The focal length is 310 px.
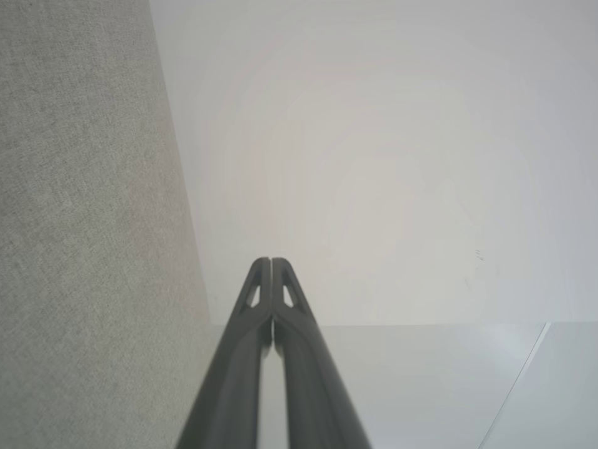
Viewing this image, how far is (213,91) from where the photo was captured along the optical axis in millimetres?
586

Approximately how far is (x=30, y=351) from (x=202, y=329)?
1.202ft

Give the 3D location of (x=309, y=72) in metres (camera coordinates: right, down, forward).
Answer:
(0.018, -0.283, 0.566)

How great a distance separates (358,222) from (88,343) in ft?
1.920

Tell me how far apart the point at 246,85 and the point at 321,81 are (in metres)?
0.144

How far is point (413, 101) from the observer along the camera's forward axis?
581 millimetres

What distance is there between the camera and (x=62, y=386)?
0.181 metres

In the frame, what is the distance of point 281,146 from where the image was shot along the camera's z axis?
634 mm

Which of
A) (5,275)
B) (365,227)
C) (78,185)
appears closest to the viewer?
(5,275)

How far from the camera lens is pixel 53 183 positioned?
0.588 feet

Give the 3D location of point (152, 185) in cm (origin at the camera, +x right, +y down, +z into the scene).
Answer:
(-16.5, -4.3, 33.1)

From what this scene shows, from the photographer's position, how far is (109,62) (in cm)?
25.1

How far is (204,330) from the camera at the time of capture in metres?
0.518

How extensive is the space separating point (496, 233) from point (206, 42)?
0.718 m

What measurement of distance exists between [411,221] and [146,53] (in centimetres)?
59.8

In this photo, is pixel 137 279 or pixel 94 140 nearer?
pixel 94 140

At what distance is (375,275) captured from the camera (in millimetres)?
784

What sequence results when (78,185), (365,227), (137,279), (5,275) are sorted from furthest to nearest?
(365,227) → (137,279) → (78,185) → (5,275)

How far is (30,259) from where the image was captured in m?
0.161

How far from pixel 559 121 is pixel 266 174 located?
0.569 metres

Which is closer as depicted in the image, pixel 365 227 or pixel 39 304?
pixel 39 304

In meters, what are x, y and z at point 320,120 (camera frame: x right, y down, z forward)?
(0.041, -0.204, 0.606)

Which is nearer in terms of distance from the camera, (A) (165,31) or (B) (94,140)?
(B) (94,140)
